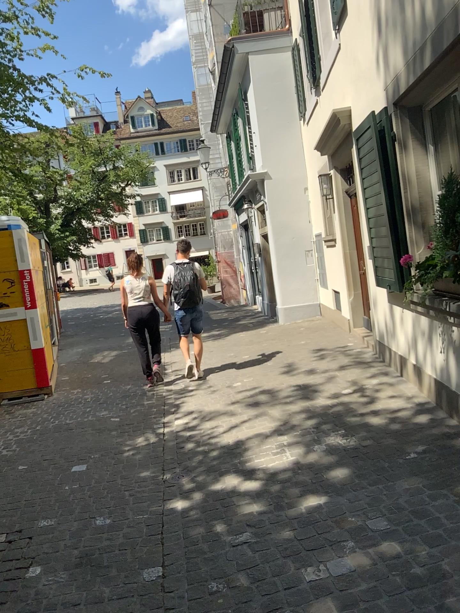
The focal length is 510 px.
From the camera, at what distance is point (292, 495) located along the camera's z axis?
298cm

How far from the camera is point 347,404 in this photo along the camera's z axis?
14.4 feet

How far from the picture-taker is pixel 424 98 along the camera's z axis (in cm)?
380

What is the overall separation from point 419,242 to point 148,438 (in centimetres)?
280

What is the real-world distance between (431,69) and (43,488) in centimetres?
386

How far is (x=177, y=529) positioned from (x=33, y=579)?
0.76m

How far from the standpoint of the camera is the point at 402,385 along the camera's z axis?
180 inches

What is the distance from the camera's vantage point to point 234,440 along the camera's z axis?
4043mm

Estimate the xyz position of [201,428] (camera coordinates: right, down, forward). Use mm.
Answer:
(-258, 1080, 4453)

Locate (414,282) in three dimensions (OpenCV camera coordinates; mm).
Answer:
(1524, -184, 4246)

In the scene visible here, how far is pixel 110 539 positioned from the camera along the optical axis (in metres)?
2.86

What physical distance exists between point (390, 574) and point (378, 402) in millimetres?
2218

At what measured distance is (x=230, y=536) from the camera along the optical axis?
8.80 feet

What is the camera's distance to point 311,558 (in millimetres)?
2369

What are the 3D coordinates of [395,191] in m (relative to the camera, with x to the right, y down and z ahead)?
(1.34, -0.93, 4.18)

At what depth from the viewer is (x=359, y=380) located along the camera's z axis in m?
4.99

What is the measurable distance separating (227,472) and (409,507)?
128 cm

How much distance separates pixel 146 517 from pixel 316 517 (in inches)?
40.5
